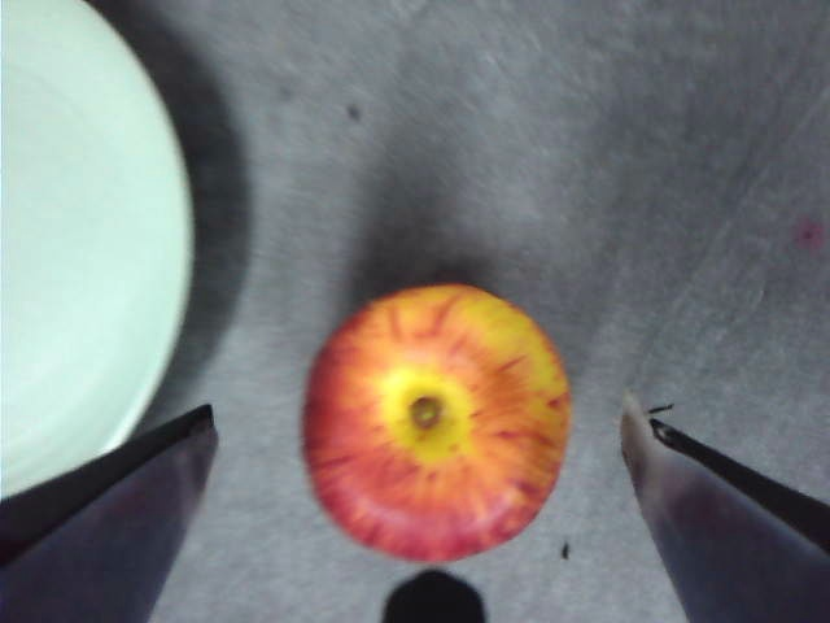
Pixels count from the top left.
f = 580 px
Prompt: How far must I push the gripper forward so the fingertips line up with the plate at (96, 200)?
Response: 3.1 in

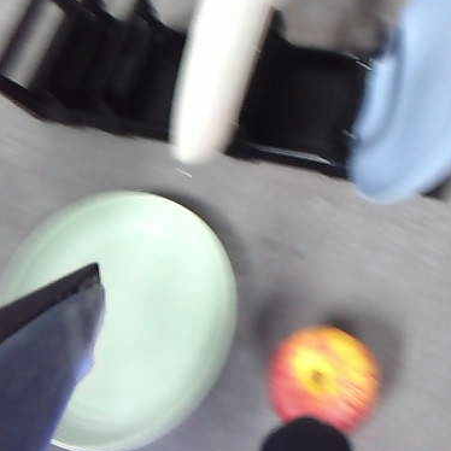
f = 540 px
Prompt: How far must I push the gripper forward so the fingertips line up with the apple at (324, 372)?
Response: 6.5 in

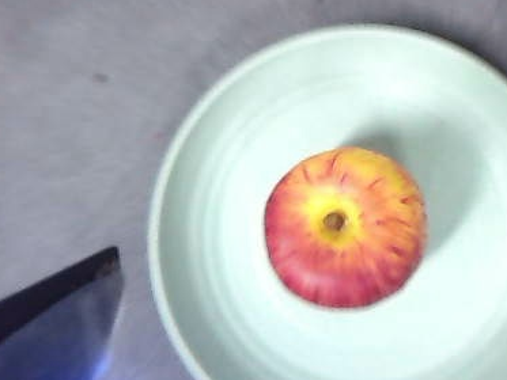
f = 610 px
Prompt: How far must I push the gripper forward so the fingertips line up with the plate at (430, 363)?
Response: 4.9 in

